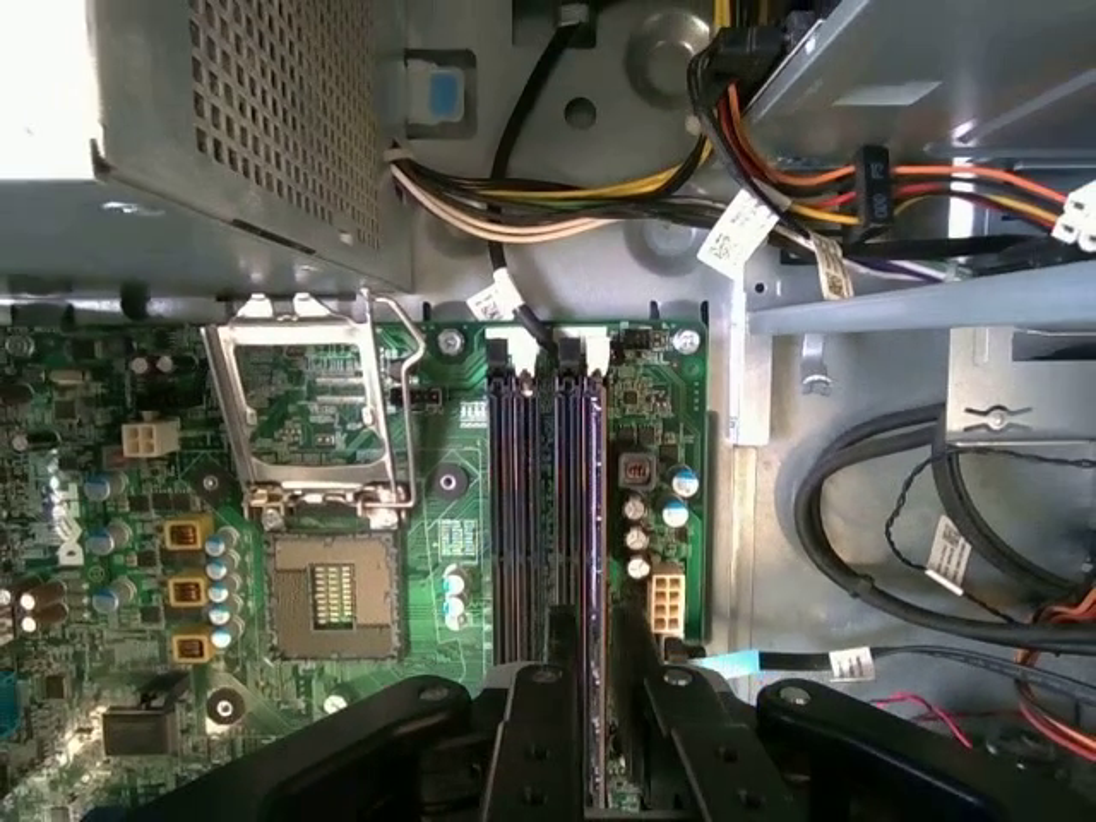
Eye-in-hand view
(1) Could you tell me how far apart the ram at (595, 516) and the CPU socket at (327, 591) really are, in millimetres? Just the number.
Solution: 90
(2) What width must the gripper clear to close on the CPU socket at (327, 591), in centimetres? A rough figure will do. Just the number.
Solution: 4
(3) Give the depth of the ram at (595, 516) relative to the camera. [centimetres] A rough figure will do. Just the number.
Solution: 19
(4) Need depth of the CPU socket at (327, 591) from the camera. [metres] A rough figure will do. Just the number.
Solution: 0.21
